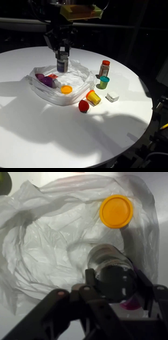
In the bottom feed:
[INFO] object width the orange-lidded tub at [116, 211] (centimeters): 5
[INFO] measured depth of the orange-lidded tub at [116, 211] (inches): 10
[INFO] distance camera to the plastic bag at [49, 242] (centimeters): 34
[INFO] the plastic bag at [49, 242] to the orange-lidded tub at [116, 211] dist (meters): 0.14
